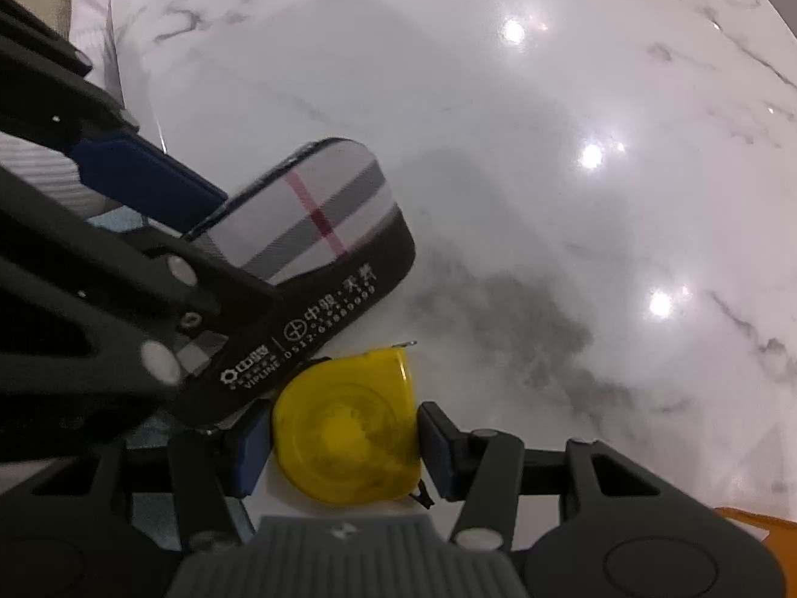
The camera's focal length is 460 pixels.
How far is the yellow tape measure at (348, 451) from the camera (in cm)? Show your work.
Actual size ~ 4.7 cm
Opposite edges: (333, 359), (358, 506)
Apparent size = sqrt((358 - 333)**2 + (506 - 359)**2) = 149 px
Distance from the camera = focal length * actual size / apparent size = 460 * 4.7 / 149 = 14.5 cm
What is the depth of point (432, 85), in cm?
19.3
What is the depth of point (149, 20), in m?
0.206
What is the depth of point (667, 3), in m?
0.208
